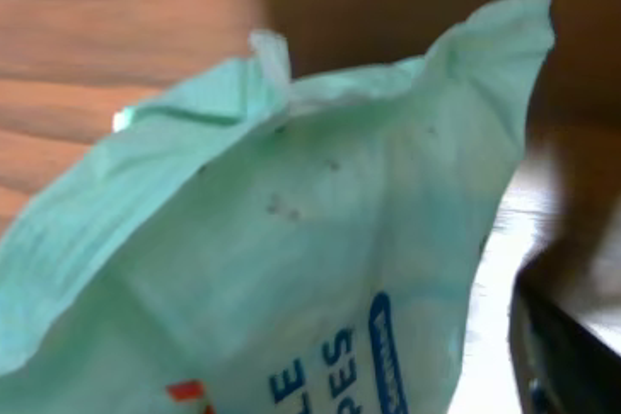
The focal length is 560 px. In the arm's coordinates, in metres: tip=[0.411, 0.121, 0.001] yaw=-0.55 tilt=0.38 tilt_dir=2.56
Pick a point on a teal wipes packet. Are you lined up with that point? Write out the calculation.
Teal wipes packet: pixel (214, 299)
Going straight down, the gripper lands at: (377, 291)
Offset right in the image ≈ -0.006 m
Offset up in the image ≈ 0.028 m
Image right, in the arm's axes = (cos(yaw), sin(yaw)) = (cos(-0.55), sin(-0.55)) = (0.853, -0.523)
Image up, in the arm's axes = (-sin(yaw), cos(yaw)) = (0.523, 0.853)
Move = offset right × image right + offset up × image up = -0.006 × (0.853, -0.523) + 0.028 × (0.523, 0.853) = (0.010, 0.027) m
New position = tip + move = (0.411, 0.121) + (0.010, 0.027) = (0.421, 0.148) m
Length of the move = √(0.010² + 0.027²) = 0.029 m
Lined up (within 0.02 m)? 0.029 ≥ 0.02, so no
